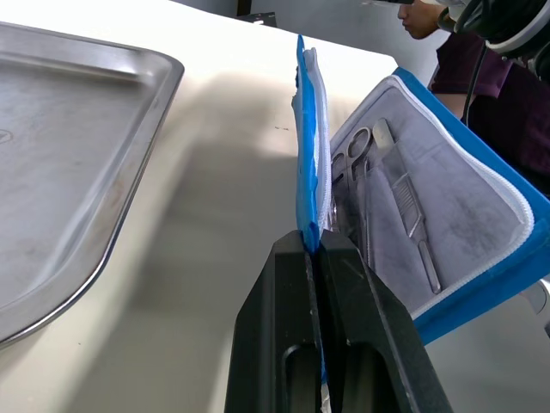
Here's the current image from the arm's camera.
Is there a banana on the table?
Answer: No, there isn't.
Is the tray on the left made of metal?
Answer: Yes, it looks like metal.
Depth reading at the instruments at pixel x=405, y=200?
Answer: 140 millimeters
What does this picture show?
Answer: A black gripper holds the edge of an open blue pouch with scissors and tweezers inside, above a white table with a metal tray on it, while a person is partly visible in the background.
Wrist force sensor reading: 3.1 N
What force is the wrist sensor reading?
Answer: 3.1 N
